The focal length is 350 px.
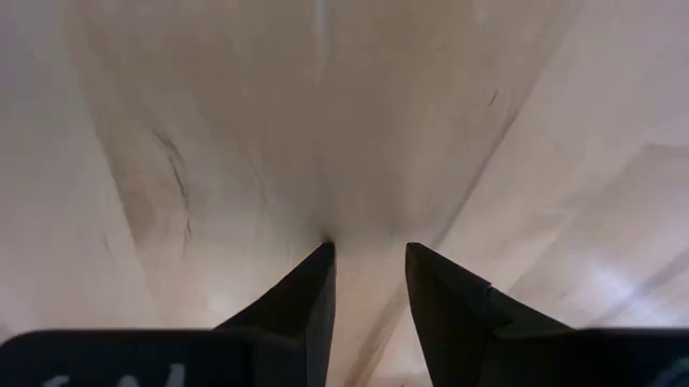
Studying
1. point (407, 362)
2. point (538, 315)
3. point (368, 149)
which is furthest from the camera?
point (407, 362)

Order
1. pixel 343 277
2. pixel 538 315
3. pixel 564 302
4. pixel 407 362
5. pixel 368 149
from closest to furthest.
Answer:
pixel 538 315, pixel 368 149, pixel 343 277, pixel 564 302, pixel 407 362

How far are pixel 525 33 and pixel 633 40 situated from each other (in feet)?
0.088

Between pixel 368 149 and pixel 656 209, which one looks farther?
pixel 656 209

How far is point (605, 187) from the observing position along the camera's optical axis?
0.110 m

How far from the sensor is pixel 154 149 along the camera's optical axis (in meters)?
0.079

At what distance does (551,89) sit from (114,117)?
0.322ft

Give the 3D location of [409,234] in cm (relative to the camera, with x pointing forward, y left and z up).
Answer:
(11.0, -2.1, -1.2)

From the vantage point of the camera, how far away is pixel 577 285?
155 mm

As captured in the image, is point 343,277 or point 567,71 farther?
point 343,277

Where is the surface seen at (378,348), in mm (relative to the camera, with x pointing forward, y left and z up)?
(167, -17, -74)

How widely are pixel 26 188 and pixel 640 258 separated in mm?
215

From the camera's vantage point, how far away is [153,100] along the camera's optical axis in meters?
0.071

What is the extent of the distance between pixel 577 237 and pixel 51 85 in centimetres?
16.0

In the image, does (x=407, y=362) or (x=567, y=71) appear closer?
(x=567, y=71)

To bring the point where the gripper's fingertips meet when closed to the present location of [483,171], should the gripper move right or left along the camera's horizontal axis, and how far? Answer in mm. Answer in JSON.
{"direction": "right", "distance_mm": 28}

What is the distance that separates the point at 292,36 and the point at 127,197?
0.059m

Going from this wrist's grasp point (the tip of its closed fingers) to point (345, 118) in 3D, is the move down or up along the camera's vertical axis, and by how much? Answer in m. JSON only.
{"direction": "up", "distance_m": 0.036}

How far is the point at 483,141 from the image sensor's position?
8.8 cm

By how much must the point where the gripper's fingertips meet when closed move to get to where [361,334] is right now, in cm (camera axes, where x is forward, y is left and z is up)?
(4.4, 0.2, -4.3)

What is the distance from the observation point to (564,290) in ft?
0.514

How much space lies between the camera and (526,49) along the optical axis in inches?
2.86

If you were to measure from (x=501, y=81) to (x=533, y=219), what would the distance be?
59 mm

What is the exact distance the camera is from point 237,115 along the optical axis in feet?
0.246

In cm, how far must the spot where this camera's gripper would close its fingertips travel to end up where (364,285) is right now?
2.3

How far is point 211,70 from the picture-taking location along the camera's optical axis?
0.224 feet

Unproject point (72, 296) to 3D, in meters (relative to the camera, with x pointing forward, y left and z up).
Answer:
(0.110, 0.087, -0.032)
